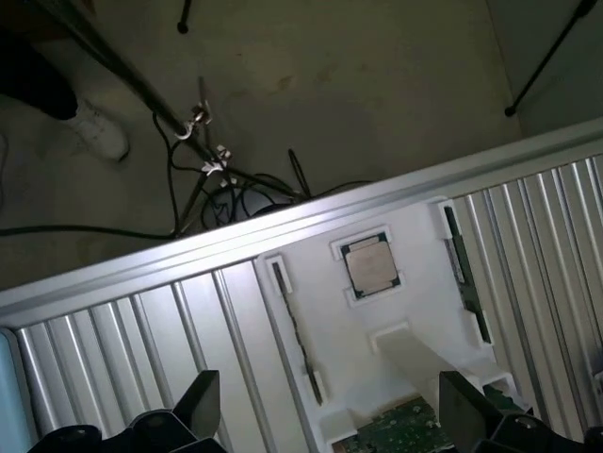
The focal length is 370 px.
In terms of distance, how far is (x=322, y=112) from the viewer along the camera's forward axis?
3.986 ft

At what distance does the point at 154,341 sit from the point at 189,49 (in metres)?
1.103

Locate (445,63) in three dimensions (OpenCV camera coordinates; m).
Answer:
(0.494, -0.571, 1.259)

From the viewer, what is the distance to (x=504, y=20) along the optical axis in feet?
4.009

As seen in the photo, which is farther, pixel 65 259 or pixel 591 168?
pixel 65 259

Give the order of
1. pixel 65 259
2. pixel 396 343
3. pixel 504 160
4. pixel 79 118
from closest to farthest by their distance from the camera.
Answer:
pixel 396 343
pixel 504 160
pixel 79 118
pixel 65 259

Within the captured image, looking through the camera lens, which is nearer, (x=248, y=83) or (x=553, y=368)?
(x=553, y=368)

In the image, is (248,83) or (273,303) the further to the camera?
(248,83)

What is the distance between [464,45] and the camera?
4.163 feet

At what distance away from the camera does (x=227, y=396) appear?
0.353 meters

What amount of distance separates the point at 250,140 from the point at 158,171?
0.305m

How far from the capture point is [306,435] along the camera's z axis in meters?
0.361

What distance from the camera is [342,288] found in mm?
353

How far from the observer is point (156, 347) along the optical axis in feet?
1.139

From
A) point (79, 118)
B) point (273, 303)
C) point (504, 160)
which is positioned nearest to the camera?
point (273, 303)

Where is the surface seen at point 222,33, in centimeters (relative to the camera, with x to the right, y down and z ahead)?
(-25.3, -64.0, 119.4)

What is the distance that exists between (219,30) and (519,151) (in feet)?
3.632

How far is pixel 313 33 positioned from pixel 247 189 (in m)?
0.569

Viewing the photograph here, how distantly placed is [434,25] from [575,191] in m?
1.115

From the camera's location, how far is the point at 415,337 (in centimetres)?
33.1

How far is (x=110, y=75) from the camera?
3.811ft

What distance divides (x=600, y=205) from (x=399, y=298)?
0.244m

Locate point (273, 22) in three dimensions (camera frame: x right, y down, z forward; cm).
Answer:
(-8.9, -68.6, 121.2)
